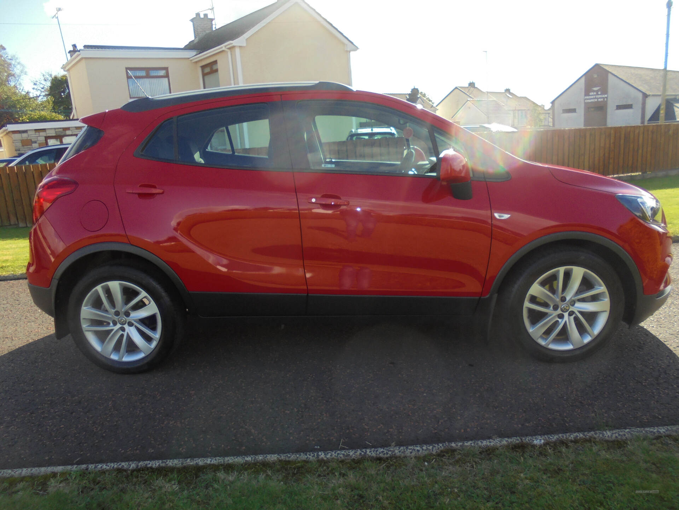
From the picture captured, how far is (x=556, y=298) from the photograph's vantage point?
3.57 metres

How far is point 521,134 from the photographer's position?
15.0 m

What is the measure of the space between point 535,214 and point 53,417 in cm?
327

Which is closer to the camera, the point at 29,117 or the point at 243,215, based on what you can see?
the point at 243,215

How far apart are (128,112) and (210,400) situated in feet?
6.66

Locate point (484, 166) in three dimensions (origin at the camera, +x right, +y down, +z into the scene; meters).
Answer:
(0.95, -0.58, 3.51)

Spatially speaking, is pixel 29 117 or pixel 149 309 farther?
pixel 29 117

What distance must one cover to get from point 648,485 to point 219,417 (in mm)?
2245

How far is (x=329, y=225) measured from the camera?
3432 millimetres

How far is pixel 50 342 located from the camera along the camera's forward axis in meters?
4.57

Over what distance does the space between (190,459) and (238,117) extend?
2220 millimetres

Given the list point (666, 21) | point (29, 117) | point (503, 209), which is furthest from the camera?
point (29, 117)

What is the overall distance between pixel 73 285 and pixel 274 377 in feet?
5.10

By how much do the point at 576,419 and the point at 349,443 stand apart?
1282mm

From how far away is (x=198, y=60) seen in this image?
2488 centimetres

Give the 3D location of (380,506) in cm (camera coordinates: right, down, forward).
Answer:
(18, 108, 230)

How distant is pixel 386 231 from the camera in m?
3.42

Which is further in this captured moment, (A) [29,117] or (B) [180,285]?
(A) [29,117]

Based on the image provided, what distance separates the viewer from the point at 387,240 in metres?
3.44

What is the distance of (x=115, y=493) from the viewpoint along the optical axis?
2.46 meters

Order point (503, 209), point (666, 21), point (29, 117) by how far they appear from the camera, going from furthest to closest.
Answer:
1. point (29, 117)
2. point (666, 21)
3. point (503, 209)

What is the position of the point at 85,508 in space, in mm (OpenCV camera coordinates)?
(-1128, 1122, 2369)

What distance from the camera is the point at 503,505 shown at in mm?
2268
